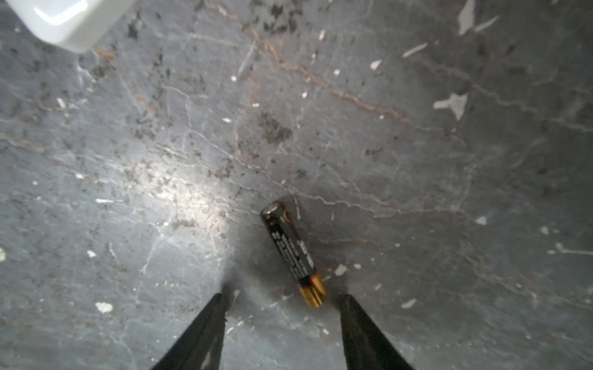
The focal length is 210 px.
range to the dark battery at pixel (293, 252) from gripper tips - 1in.
